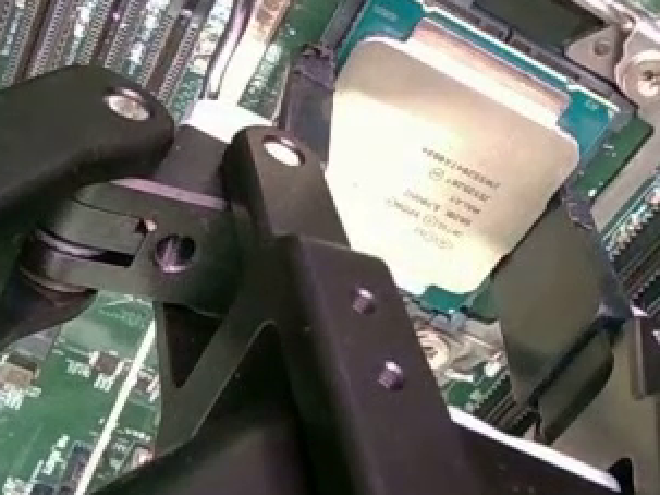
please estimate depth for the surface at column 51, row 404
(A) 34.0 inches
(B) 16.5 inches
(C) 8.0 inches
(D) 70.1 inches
C

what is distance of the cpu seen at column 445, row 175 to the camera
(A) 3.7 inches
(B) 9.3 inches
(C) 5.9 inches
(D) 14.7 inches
C

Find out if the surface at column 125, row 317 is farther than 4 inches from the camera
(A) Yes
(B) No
A

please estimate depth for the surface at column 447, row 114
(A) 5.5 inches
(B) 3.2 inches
A

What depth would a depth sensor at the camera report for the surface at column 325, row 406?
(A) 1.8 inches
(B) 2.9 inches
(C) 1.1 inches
B

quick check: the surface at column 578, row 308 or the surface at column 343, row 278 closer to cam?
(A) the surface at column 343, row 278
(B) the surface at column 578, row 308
A

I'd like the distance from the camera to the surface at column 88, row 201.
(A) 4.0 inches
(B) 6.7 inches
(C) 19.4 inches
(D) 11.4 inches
A

